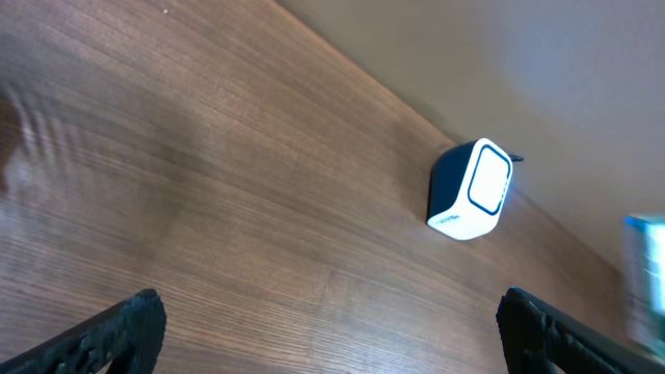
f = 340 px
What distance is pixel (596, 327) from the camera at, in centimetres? 70.5
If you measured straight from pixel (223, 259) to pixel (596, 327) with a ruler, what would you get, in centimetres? 80.4
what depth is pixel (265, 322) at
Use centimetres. 30.5
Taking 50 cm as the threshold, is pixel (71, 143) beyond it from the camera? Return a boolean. False
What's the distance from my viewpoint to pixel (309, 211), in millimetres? 364
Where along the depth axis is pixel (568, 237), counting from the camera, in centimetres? 73.8
